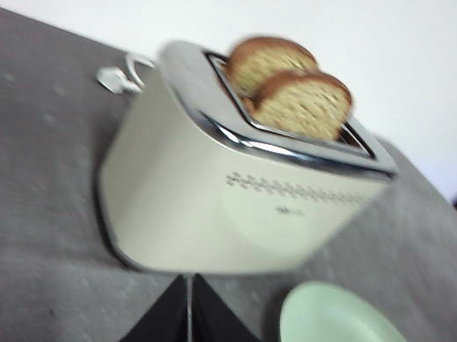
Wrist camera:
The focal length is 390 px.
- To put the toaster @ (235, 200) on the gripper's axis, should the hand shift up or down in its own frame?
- It's down.
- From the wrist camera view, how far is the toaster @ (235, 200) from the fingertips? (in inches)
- 8 inches, roughly.
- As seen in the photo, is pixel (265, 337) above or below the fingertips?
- In the photo, pixel (265, 337) is below the fingertips.
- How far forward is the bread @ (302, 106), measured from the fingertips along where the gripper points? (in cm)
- 23 centimetres ahead.
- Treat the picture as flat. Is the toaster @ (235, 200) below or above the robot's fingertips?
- The toaster @ (235, 200) appears above the robot's fingertips in the picture.
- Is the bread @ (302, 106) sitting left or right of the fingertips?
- Right!
